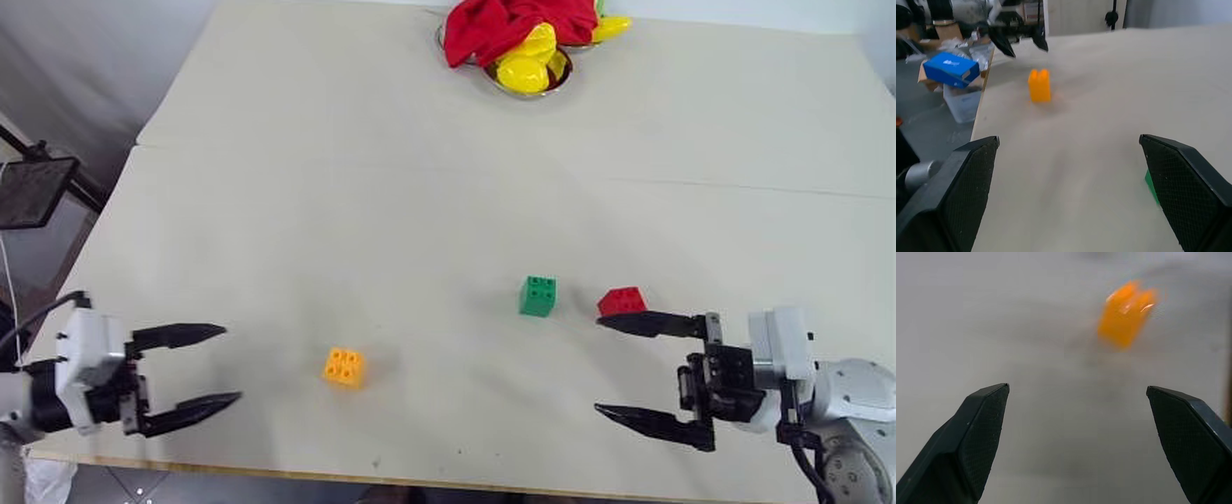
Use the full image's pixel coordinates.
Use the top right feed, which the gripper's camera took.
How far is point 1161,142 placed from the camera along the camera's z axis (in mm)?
84

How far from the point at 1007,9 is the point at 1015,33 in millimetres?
42

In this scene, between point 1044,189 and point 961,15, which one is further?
point 961,15

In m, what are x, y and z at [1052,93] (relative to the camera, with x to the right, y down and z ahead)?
(-0.014, -0.053, 0.345)

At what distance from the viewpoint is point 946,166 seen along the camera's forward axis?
6.6cm

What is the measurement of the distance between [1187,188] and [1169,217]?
0.017 metres

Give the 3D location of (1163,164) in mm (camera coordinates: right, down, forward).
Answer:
(41, 16, 81)

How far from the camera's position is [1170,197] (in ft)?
0.246

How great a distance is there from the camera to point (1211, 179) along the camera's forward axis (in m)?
0.061

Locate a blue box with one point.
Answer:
(951, 67)

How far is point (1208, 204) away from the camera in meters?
0.058

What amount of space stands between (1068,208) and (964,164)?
0.444 ft

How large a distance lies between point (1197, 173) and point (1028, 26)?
0.407 meters

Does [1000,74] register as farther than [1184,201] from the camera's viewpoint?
Yes

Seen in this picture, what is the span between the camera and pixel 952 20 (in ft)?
1.385

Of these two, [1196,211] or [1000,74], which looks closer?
[1196,211]

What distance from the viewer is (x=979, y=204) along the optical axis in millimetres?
74

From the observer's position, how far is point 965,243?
64 mm
